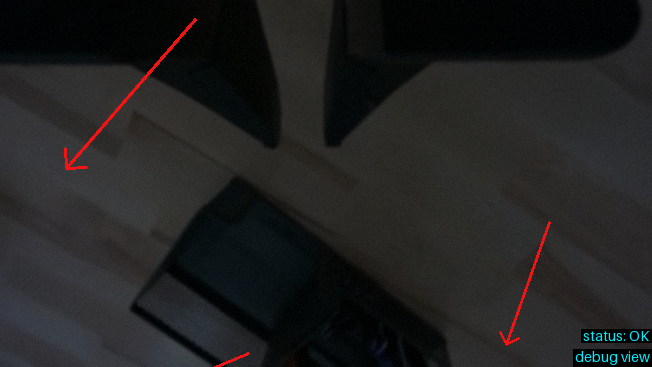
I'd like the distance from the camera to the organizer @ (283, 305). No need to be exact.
268 mm
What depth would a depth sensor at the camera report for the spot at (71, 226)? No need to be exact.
265 mm
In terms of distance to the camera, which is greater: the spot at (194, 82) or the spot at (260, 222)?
the spot at (260, 222)
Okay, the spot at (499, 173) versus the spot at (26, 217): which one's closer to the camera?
the spot at (499, 173)
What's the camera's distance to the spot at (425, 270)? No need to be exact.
244 mm
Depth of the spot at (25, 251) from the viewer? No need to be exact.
279 mm
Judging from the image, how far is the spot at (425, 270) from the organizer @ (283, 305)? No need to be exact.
115 mm
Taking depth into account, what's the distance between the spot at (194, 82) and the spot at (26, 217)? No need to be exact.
301 mm
